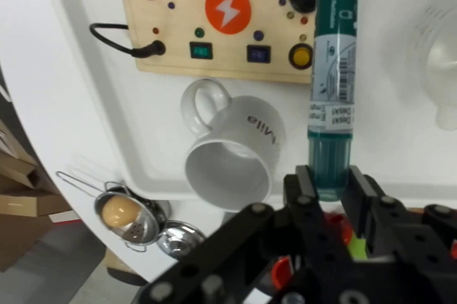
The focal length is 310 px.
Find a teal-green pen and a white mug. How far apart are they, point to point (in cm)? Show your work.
Teal-green pen: pixel (334, 80), depth ≈ 14.9 cm
White mug: pixel (255, 123), depth ≈ 29.7 cm
Offset in the image plane ≈ 4.4 cm
Depth offset = 29.7 - 14.9 = 14.8 cm
Straight-line distance = √(offset in the image plane² + depth offset²) = √(4.4² + 14.8²) = 15.4 cm
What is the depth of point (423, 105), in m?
0.307
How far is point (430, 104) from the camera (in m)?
0.305
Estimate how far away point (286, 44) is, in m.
0.268
